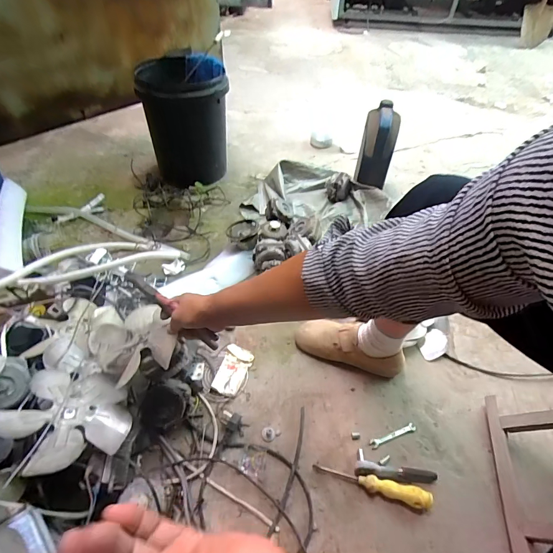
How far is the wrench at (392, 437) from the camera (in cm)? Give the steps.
Opposite edges: (369, 445), (415, 426)
Physical span across the view ≈ 9.8 cm
Span in the image = √((415 − 369)² + (445 − 426)²) = 50 px
Focal length ≈ 350 px
Distance from the camera = focal length × physical span / span in the image = 350 × 9.8 / 50 = 68.6 cm
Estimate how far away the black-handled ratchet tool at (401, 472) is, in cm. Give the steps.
Opposite edges: (357, 462), (437, 479)
Physical span across the view ≈ 15.1 cm
Span in the image = √((437 − 357)² + (479 − 462)²) = 82 px
Distance from the camera = focal length × physical span / span in the image = 350 × 15.1 / 82 = 64.5 cm
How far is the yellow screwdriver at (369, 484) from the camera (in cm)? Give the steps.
Opposite edges: (315, 464), (432, 505)
Physical span across the view ≈ 22.0 cm
Span in the image = √((432 − 315)² + (505 − 464)²) = 124 px
Distance from the camera = focal length × physical span / span in the image = 350 × 22.0 / 124 = 62.1 cm
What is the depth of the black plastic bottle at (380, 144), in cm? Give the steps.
Opposite edges: (388, 99), (368, 186)
Physical span across the view ≈ 28.6 cm
Span in the image = √((388 − 368)² + (186 − 99)²) = 89 px
Distance from the camera = focal length × physical span / span in the image = 350 × 28.6 / 89 = 112.5 cm
